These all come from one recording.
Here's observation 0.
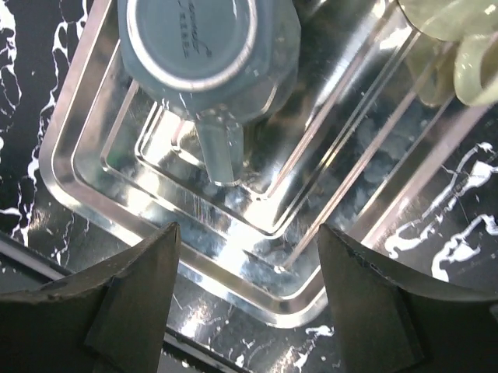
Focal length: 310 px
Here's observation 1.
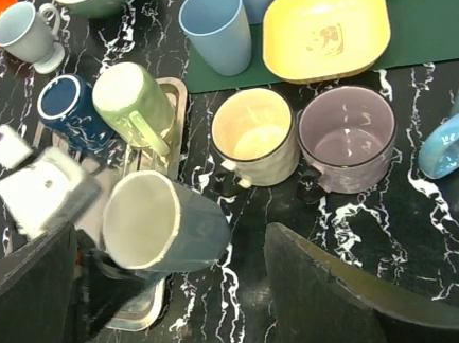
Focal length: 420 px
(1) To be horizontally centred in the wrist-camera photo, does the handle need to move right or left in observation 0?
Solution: left
